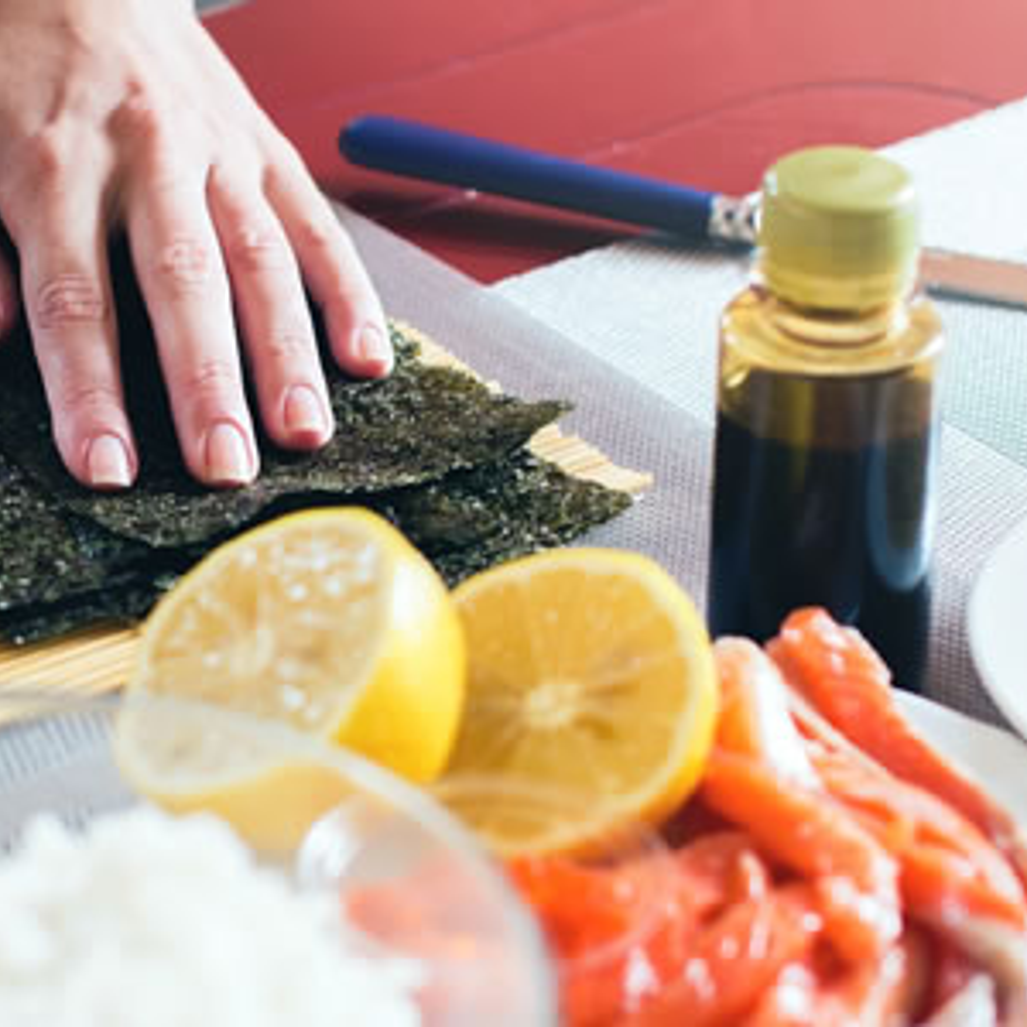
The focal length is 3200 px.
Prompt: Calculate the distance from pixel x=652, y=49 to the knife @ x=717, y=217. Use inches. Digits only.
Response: 5.2

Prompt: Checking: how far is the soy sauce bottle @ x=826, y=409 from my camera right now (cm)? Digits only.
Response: 61.5

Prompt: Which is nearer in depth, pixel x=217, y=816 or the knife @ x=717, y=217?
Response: pixel x=217, y=816

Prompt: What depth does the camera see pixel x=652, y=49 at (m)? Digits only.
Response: 0.967

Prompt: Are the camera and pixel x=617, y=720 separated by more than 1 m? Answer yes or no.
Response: no

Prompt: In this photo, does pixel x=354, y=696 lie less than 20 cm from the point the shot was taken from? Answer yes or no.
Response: no

